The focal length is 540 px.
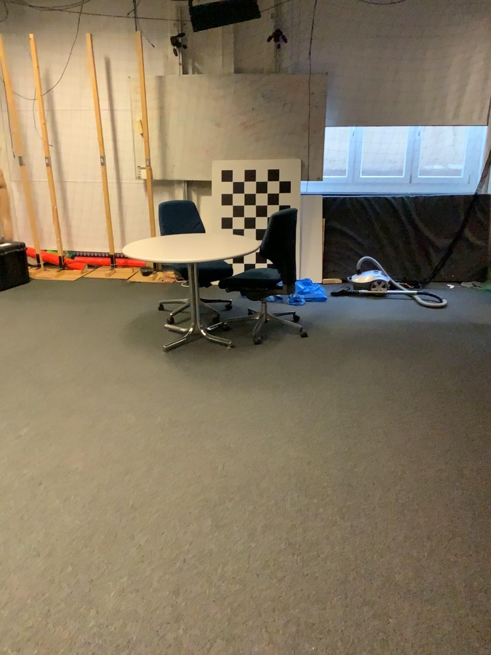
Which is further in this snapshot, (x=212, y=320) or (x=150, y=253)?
(x=212, y=320)

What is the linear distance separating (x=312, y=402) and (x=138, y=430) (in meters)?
1.01

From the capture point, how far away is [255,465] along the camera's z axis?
8.47ft

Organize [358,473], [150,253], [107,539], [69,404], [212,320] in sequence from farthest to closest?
[212,320]
[150,253]
[69,404]
[358,473]
[107,539]

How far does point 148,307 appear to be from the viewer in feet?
16.1

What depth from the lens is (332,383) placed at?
3.41 m

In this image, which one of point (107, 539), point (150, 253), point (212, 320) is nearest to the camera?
point (107, 539)

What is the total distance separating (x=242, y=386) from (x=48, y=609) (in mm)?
1785

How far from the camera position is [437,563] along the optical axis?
6.52ft

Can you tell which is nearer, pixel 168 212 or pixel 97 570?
pixel 97 570

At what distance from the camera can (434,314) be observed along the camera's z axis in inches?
184

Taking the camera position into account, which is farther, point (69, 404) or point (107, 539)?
point (69, 404)

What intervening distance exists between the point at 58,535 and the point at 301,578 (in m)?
0.95

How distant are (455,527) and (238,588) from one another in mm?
911

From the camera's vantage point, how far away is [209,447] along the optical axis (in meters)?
2.73

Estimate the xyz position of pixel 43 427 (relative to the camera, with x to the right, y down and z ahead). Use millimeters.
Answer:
(-1078, 574, 2922)

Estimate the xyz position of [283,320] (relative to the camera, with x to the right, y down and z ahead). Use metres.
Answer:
(0.33, 0.00, 4.55)

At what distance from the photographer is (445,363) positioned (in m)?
3.70

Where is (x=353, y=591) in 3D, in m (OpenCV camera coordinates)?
(0.37, 0.93, 1.87)

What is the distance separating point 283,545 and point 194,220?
3.23m

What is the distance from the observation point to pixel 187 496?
2.36 metres

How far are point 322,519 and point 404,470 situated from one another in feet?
1.77

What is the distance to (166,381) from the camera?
3461 mm
